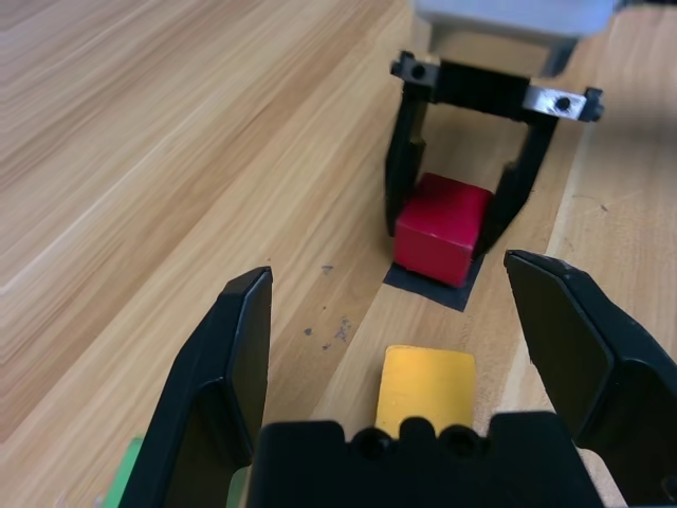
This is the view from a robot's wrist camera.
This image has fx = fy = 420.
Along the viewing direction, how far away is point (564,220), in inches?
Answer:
10.3 inches.
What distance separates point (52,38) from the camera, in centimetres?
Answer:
47.2 centimetres.
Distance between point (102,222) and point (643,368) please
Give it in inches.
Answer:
12.7 inches.
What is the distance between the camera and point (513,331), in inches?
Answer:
8.8 inches.
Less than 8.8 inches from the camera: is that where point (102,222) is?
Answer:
No.
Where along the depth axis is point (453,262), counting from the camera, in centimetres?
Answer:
22.0 centimetres.
